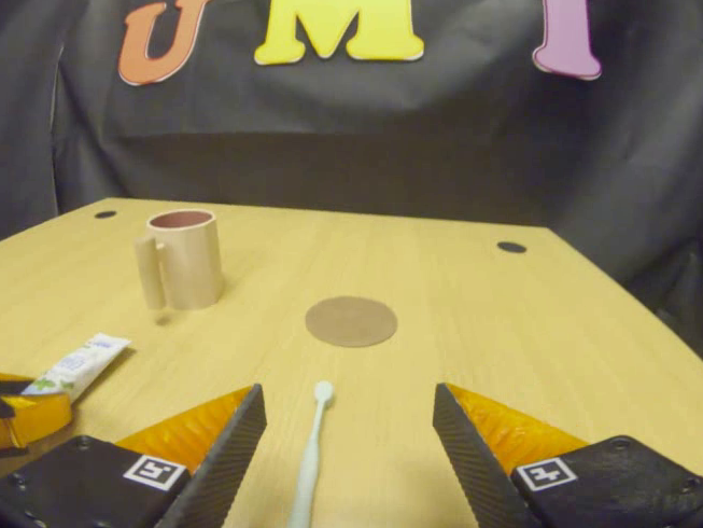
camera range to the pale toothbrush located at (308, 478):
17 centimetres
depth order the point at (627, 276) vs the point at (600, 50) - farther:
the point at (627, 276)
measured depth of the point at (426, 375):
27 centimetres
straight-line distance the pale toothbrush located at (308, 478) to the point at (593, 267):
54 centimetres
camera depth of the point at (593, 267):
48 centimetres
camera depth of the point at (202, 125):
70 centimetres
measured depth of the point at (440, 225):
67 centimetres
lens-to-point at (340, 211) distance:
74 centimetres
